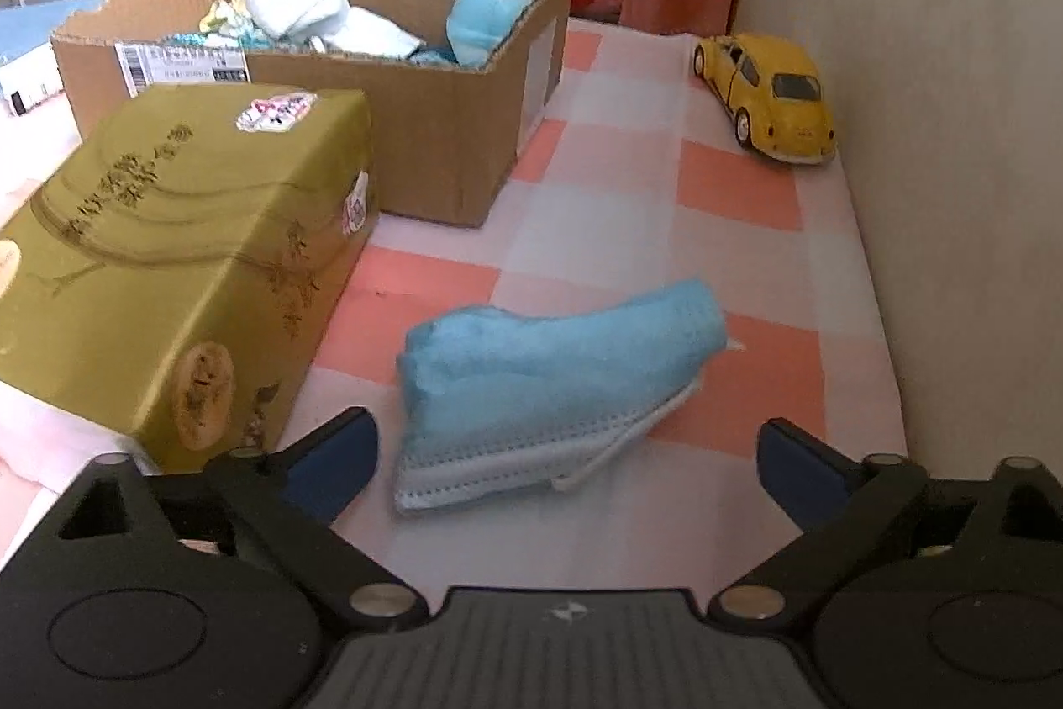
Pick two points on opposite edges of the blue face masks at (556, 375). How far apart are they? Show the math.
Physical span ≈ 3.9 cm
Opposite edges: (549, 317), (569, 483)
Span in pixels = √((569 − 549)² + (483 − 317)²) = 167 px
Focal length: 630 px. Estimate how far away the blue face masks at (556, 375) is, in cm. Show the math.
Distance from the camera = focal length × physical span ÷ span in pixels = 630 × 3.9 ÷ 167 = 14.7 cm
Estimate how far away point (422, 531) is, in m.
0.141
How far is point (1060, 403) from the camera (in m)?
0.108
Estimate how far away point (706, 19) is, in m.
0.759
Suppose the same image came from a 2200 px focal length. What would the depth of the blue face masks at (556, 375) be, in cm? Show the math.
Distance from the camera = focal length × physical span ÷ span in pixels = 2200 × 3.9 ÷ 167 = 51.4 cm
